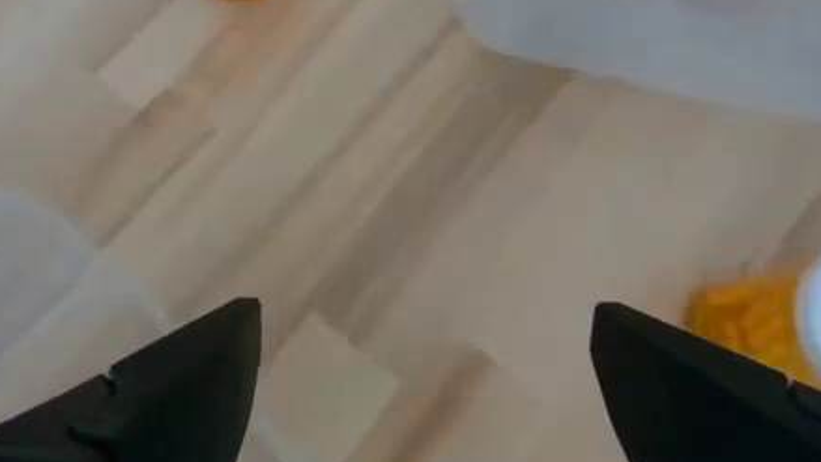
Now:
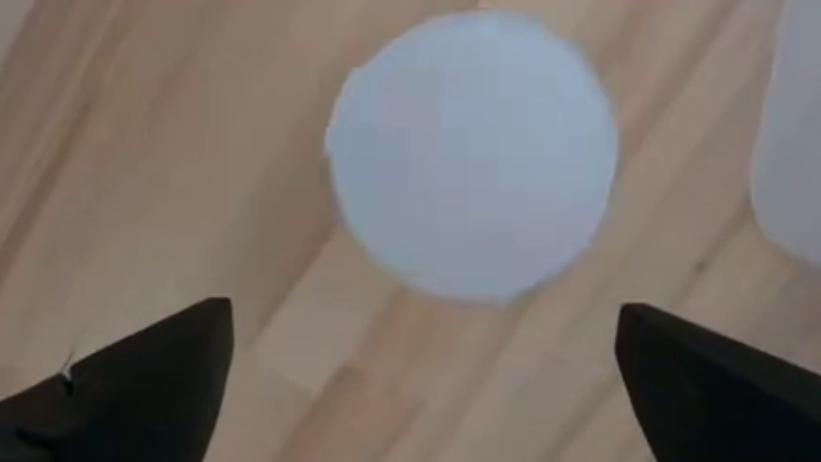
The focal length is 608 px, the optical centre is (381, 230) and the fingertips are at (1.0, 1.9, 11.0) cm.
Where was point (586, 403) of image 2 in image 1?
[332, 153]
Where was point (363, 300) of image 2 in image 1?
[186, 47]
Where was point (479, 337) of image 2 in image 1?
[267, 81]
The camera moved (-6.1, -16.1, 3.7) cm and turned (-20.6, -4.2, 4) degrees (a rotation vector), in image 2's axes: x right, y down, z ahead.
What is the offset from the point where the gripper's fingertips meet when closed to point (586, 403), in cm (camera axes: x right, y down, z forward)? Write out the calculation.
In image 1: (332, 153)
Lens distortion: small
With the camera's turn undone = (332, 153) rotated by (20.6, 4.2, -4) degrees = (360, -87)
Parallax in y = -87 - 403 = -490 px
Pixels from centre = -87 - 230 = -317 px
Depth = (focal length * move down - pixels from centre * move ahead) / parallax = (608 * (-16.1) - (-317) * 3.7) / (-490) = (-9788.8 - (-1172.9)) / (-490) = -8615.9 / (-490) = 17.6 cm
Right of the camera = (x - centre x) * depth / focal length = (586 - 381) * 17.6 / 608 = 5.9 cm
Down from the camera = (y - centre y) * depth / focal length = (403 - 230) * 17.6 / 608 = 5.0 cm
From the fingertips = (right, down, depth) - fingertips = (5.9, 5.0, 17.6) - (1.0, 1.9, 11.0) = (4.9, 3.1, 6.6) cm
Would the fingertips close on that exact spot? no
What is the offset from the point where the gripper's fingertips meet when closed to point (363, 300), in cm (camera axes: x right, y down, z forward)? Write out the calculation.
In image 1: (186, 47)
Lens distortion: small
With the camera's turn undone = (186, 47) rotated by (20.6, 4.2, -4) degrees = (179, -209)
Parallax in y = -209 - 300 = -509 px
Pixels from centre = -209 - 230 = -439 px
Depth = (focal length * move down - pixels from centre * move ahead) / parallax = (608 * (-16.1) - (-439) * 3.7) / (-509) = (-9788.8 - (-1624.3)) / (-509) = -8164.5 / (-509) = 16.0 cm
Right of the camera = (x - centre x) * depth / focal length = (363 - 381) * 16.0 / 608 = -0.5 cm
Down from the camera = (y - centre y) * depth / focal length = (300 - 230) * 16.0 / 608 = 1.8 cm
From the fingertips = (right, down, depth) - fingertips = (-0.5, 1.8, 16.0) - (1.0, 1.9, 11.0) = (-1.5, -0.1, 5.0) cm
Would the fingertips close on that exact spot? no
